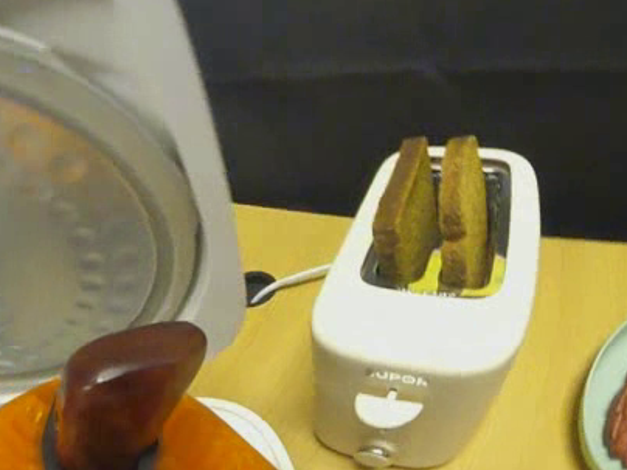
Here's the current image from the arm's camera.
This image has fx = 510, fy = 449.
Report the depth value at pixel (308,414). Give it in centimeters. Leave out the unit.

38.3

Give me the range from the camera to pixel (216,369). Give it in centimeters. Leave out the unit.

42.9

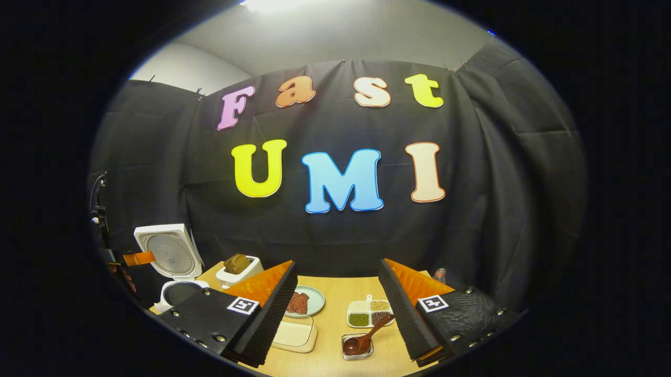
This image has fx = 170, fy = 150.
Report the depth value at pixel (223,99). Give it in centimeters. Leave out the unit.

70.5

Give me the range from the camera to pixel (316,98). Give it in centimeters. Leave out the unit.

71.5

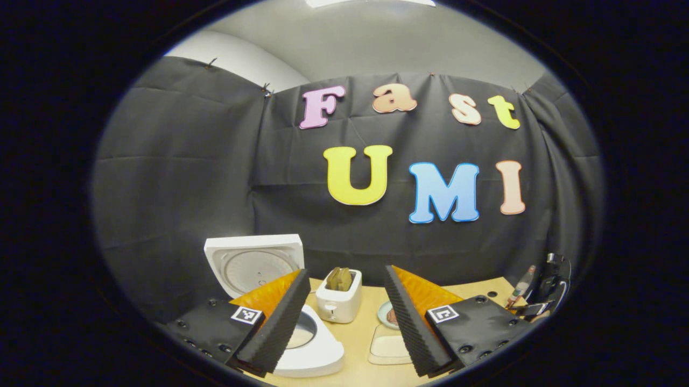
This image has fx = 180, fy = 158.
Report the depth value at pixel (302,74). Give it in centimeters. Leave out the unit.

198.7

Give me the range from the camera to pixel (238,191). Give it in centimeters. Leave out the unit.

89.9

